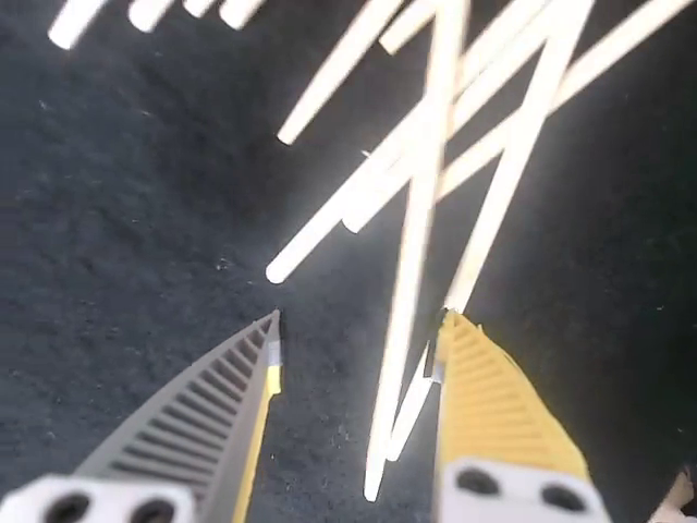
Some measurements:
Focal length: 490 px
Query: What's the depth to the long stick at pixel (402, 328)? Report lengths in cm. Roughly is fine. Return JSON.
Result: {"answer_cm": 15}
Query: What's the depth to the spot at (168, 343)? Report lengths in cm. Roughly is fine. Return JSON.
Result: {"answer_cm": 16}
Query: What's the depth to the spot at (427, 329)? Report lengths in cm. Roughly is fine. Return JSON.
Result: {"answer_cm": 15}
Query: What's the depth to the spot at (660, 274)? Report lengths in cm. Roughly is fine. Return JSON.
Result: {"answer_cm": 14}
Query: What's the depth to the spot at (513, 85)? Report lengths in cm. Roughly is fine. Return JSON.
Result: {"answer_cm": 12}
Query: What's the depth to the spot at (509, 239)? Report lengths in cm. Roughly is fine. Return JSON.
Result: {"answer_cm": 14}
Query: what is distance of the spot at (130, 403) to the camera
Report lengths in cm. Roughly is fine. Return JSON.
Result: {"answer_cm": 17}
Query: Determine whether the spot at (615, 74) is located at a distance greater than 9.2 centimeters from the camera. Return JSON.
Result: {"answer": true}
